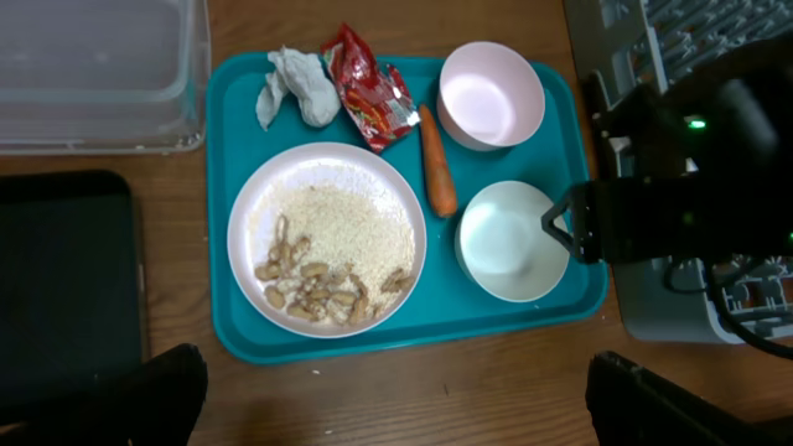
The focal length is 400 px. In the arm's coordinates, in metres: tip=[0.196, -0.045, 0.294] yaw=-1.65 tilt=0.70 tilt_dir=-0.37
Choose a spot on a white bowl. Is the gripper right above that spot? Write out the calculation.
White bowl: at (513, 259)
Going straight down, the gripper lands at: (320, 322)
Error right in the image ~ 0.196 m
Error up in the image ~ 0.066 m
Image right, in the arm's axes = (cos(yaw), sin(yaw)) = (cos(-1.65), sin(-1.65)) = (-0.079, -0.997)
Image up, in the arm's axes = (-sin(yaw), cos(yaw)) = (0.997, -0.079)
Move = error right * image right + error up * image up = 0.196 * (-0.079, -0.997) + 0.066 * (0.997, -0.079) = (0.050, -0.201) m
Goal = tip + move = (0.196, -0.045) + (0.050, -0.201) = (0.246, -0.246) m
Distance to move = sqrt(0.050**2 + (-0.201)**2) = 0.207 m
Lined up (within 0.02 m)? 0.207 >= 0.02, so no
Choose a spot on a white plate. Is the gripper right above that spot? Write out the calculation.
White plate: at (304, 167)
Going straight down, the gripper lands at: (320, 322)
Error right in the image ~ -0.024 m
Error up in the image ~ 0.149 m
Image right, in the arm's axes = (cos(yaw), sin(yaw)) = (cos(-1.65), sin(-1.65)) = (-0.079, -0.997)
Image up, in the arm's axes = (-sin(yaw), cos(yaw)) = (0.997, -0.079)
Move = error right * image right + error up * image up = -0.024 * (-0.079, -0.997) + 0.149 * (0.997, -0.079) = (0.150, 0.012) m
Goal = tip + move = (0.196, -0.045) + (0.150, 0.012) = (0.346, -0.033) m
Distance to move = sqrt(0.150**2 + 0.012**2) = 0.150 m
Lined up (within 0.02 m)? 0.150 >= 0.02, so no
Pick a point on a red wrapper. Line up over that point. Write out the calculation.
Red wrapper: at (373, 92)
Going straight down, the gripper lands at: (320, 322)
Error right in the image ~ 0.042 m
Error up in the image ~ 0.237 m
Image right, in the arm's axes = (cos(yaw), sin(yaw)) = (cos(-1.65), sin(-1.65)) = (-0.079, -0.997)
Image up, in the arm's axes = (-sin(yaw), cos(yaw)) = (0.997, -0.079)
Move = error right * image right + error up * image up = 0.042 * (-0.079, -0.997) + 0.237 * (0.997, -0.079) = (0.233, -0.061) m
Goal = tip + move = (0.196, -0.045) + (0.233, -0.061) = (0.429, -0.106) m
Distance to move = sqrt(0.233**2 + (-0.061)**2) = 0.241 m
Lined up before the move (within 0.02 m)? 0.241 >= 0.02, so no
